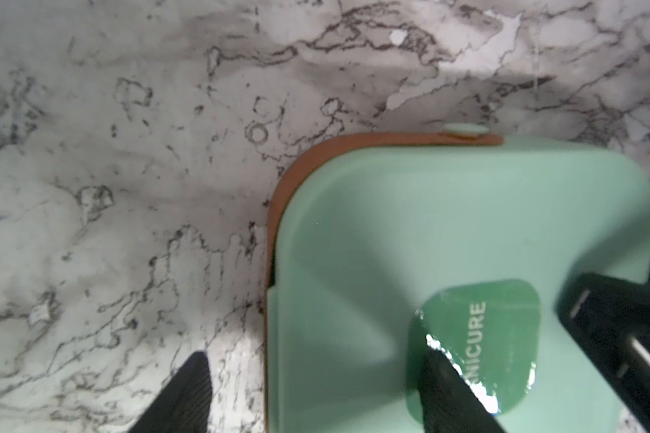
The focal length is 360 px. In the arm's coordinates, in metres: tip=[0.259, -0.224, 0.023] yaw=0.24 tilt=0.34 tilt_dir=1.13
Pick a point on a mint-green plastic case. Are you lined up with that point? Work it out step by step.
Mint-green plastic case: pixel (402, 225)
Where the gripper would land: (306, 369)
Error right in the picture ≈ 0.018 m
Error up in the picture ≈ 0.041 m
Picture right, in the arm's axes = (cos(yaw), sin(yaw)) = (cos(0.24), sin(0.24)) = (0.971, 0.238)
Picture up, in the arm's axes = (-sin(yaw), cos(yaw)) = (-0.238, 0.971)
Move = error right × picture right + error up × picture up = 0.018 × (0.971, 0.238) + 0.041 × (-0.238, 0.971) = (0.008, 0.044) m
Goal = tip + move = (0.259, -0.224) + (0.008, 0.044) = (0.267, -0.180) m
Distance to move = √(0.008² + 0.044²) = 0.045 m
Lined up (within 0.02 m)? 0.045 ≥ 0.02, so no
